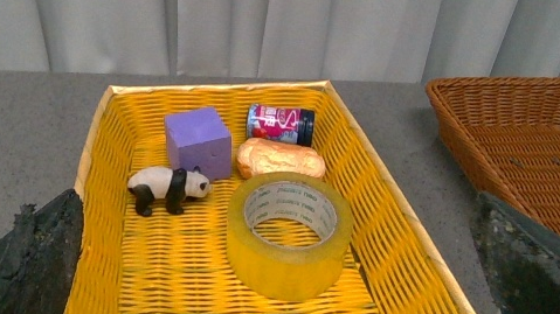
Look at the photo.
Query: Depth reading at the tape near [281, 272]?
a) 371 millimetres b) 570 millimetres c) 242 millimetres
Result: a
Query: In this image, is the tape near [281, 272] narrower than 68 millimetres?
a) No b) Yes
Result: a
